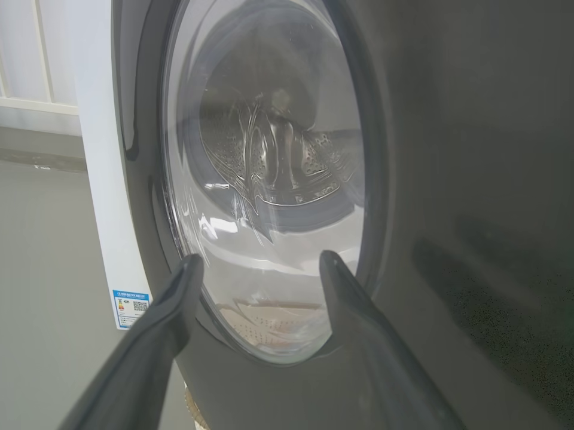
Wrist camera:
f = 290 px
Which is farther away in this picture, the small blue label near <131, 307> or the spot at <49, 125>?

spot at <49, 125>

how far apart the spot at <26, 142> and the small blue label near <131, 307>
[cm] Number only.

102.2

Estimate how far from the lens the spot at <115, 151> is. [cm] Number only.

40.2

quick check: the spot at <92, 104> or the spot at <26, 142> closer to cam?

spot at <92, 104>

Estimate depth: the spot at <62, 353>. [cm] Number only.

54.6

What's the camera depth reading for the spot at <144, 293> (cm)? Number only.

54.4

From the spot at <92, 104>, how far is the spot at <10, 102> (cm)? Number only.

104.9

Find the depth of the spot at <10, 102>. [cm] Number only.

100.9

